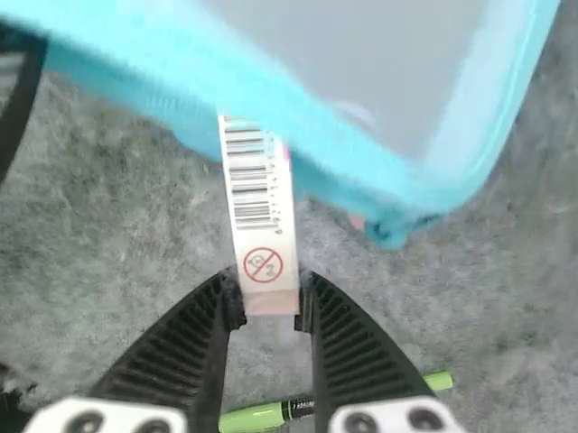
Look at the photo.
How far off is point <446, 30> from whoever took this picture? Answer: approx. 16.5 cm
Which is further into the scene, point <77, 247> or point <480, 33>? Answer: point <77, 247>
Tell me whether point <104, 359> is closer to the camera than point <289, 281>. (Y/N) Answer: N
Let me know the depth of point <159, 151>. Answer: approx. 19.2 cm
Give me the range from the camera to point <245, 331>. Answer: approx. 22.8 cm
